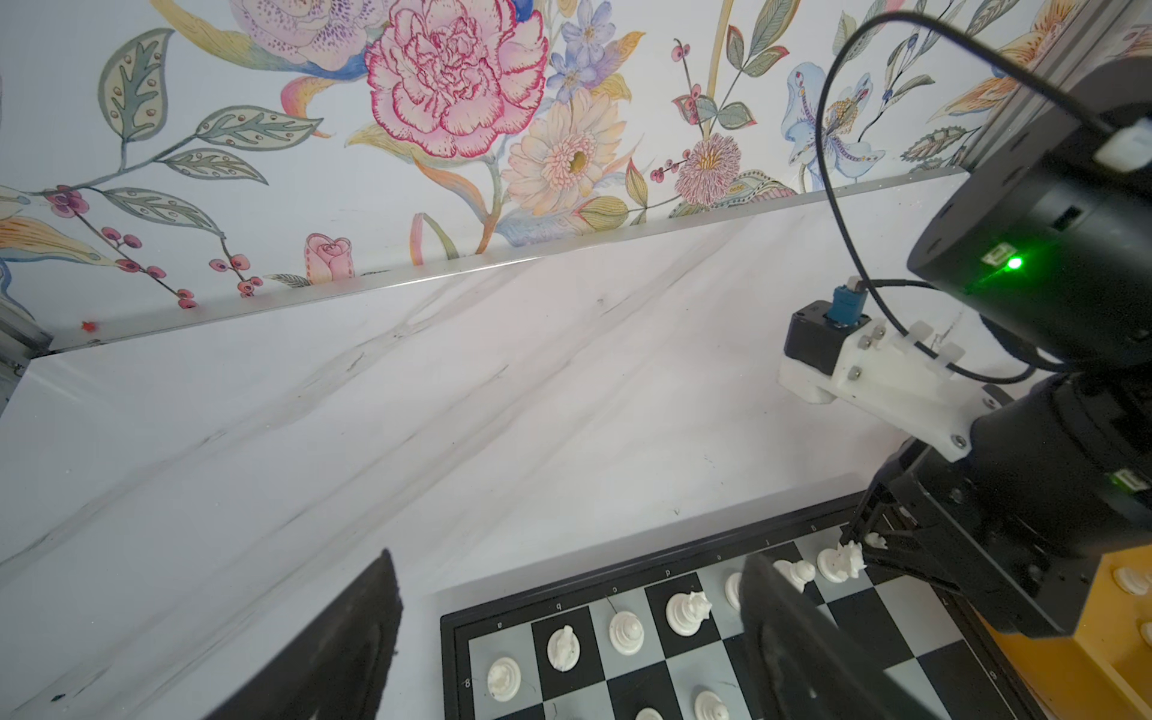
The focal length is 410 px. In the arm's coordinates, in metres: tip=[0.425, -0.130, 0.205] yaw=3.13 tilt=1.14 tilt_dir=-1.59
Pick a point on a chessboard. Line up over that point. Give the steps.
Chessboard: pixel (918, 628)
Where the gripper would land: (558, 645)
Gap right in the picture: about 0.217 m
Gap up in the picture: about 0.009 m
Picture right, in the arm's axes = (cos(yaw), sin(yaw)) = (cos(3.13), sin(3.13)) = (-1.000, 0.012)
Picture up, in the arm's axes = (-sin(yaw), cos(yaw)) = (-0.012, -1.000)
Move = gap right * picture right + gap up * picture up = 0.217 * (-1.000, 0.012) + 0.009 * (-0.012, -1.000) = (-0.217, -0.006) m
New position = tip + move = (0.425, -0.130) + (-0.217, -0.006) = (0.208, -0.136) m
Length of the move = sqrt((-0.217)^2 + (-0.006)^2) = 0.217 m
Lined up already (within 0.02 m)? 0.217 >= 0.02, so no
